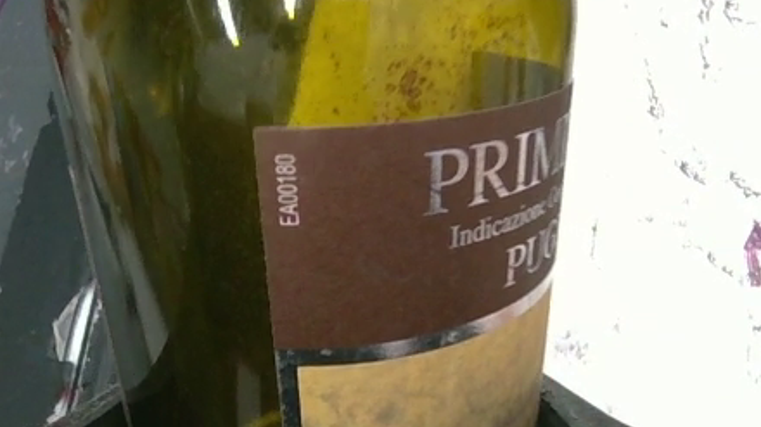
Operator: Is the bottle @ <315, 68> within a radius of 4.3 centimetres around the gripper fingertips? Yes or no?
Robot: no
